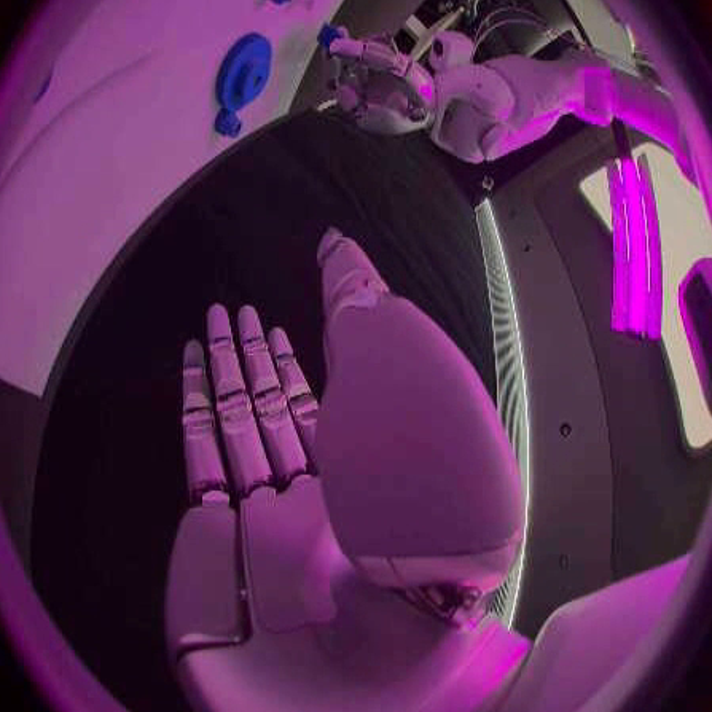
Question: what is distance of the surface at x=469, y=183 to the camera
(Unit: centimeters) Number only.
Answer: 213.0

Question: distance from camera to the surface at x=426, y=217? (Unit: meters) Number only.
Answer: 1.233

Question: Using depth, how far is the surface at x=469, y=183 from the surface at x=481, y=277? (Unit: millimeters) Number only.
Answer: 1251

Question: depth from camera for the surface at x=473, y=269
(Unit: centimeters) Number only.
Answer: 159.3

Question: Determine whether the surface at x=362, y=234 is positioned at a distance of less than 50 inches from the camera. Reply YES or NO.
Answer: YES

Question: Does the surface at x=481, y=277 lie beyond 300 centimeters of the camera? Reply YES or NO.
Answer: NO

